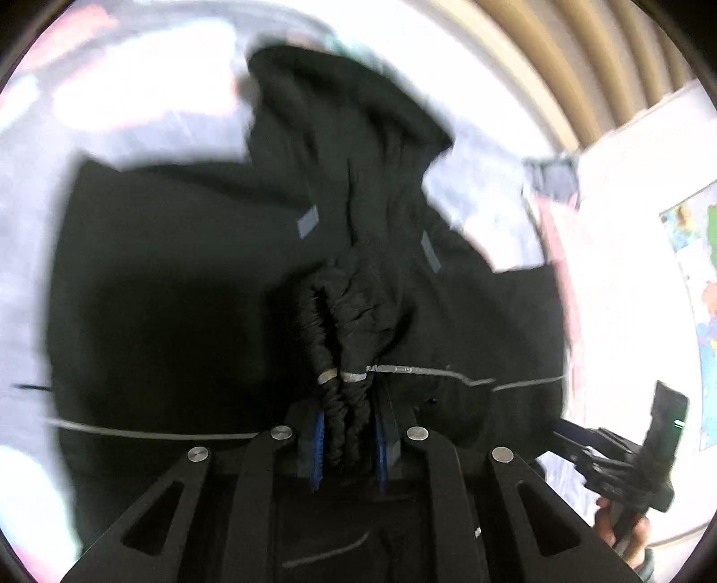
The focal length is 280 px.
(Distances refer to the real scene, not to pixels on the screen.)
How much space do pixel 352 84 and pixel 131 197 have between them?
274 mm

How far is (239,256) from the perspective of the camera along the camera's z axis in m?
0.157

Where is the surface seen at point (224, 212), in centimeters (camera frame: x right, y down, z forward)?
(-8.3, -5.9, 15.9)

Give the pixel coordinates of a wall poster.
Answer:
(699, 287)

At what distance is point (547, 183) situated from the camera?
67.7 centimetres

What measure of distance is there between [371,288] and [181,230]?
14.3 cm

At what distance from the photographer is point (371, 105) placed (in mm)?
280

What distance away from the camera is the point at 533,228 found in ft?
2.021

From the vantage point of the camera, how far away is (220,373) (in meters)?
0.134

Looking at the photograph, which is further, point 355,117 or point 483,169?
point 483,169

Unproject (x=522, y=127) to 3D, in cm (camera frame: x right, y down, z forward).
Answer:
(51.1, -53.2, 59.1)

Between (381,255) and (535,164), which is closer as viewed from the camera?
(381,255)

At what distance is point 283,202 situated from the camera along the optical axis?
0.191 m

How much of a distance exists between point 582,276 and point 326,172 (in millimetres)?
700

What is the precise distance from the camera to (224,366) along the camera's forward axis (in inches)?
5.37

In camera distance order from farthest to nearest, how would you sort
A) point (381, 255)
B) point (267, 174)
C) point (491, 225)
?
point (491, 225) → point (381, 255) → point (267, 174)

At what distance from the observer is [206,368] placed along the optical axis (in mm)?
130

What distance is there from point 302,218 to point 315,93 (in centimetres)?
18.3

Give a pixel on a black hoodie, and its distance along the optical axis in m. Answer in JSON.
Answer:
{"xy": [179, 291], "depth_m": 0.133}

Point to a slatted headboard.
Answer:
(560, 67)
